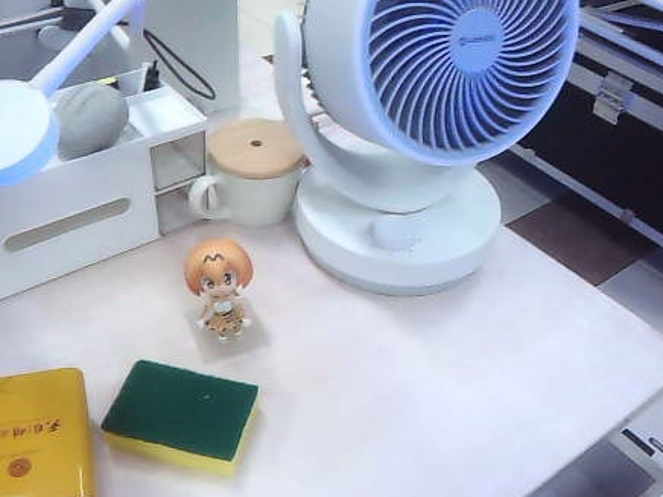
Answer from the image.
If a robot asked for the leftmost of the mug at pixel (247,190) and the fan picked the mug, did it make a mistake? no
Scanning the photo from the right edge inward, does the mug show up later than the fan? yes
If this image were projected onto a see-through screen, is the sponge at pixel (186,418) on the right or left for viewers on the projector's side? left
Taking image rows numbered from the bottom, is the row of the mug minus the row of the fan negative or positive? negative
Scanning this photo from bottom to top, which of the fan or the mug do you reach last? the fan
